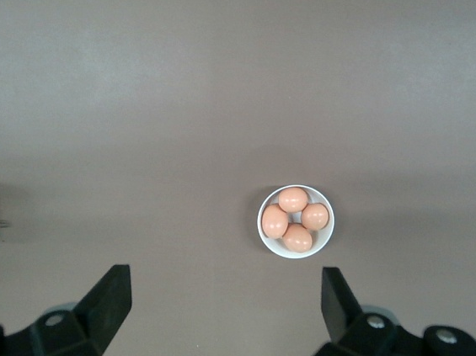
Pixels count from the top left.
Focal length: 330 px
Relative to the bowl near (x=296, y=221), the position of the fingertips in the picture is lower.
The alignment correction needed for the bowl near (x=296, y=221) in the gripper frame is 89 millimeters to the right and 91 millimeters down.
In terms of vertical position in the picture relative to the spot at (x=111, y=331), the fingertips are further up.
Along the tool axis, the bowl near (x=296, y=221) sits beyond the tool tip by 361 millimeters.
